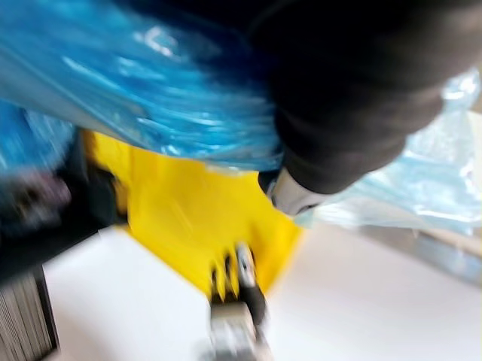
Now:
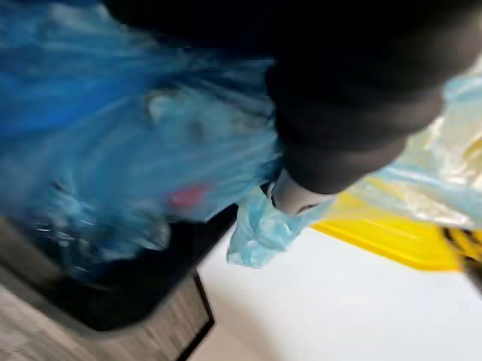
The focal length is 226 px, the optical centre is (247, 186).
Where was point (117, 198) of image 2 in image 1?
out of view
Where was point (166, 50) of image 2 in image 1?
out of view
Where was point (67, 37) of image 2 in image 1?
out of view
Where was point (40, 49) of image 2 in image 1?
out of view
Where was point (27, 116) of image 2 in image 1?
out of view
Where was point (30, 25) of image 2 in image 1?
out of view
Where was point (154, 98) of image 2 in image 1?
out of view
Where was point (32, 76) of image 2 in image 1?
out of view
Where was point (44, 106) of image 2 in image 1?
out of view
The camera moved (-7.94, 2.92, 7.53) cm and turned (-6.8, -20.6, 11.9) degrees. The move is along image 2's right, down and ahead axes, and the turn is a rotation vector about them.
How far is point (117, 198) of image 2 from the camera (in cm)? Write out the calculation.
Same point in image 1: out of view, so can't triangulate
Estimated depth ≈ 12.4 cm
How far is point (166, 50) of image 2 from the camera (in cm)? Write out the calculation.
Same point in image 1: out of view, so can't triangulate
Estimated depth ≈ 8.0 cm
